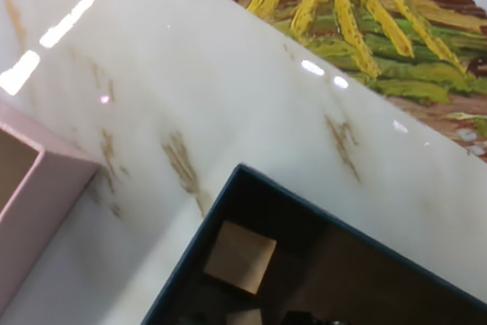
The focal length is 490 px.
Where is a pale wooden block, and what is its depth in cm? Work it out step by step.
Location: (244, 249)
Edge pixels: (214, 246), (266, 268)
Apparent span = √((266 − 214)² + (268 − 246)²) = 56 px
Actual span ≈ 2.9 cm
Distance from the camera = focal length × actual span / apparent span = 490 × 2.9 / 56 = 25.4 cm
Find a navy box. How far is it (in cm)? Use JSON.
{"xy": [339, 277], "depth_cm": 28.7}
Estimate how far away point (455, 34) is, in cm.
29.4
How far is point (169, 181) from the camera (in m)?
0.295
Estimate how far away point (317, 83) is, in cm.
29.5
